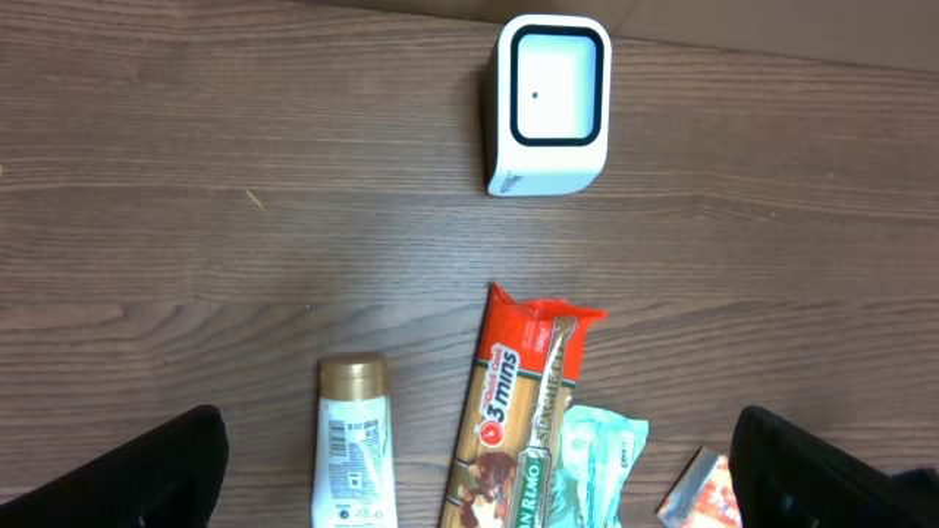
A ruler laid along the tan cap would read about 4.7 cm.
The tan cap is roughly 3.2 cm across.
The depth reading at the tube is 33.1 cm.
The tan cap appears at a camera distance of 33.6 cm.
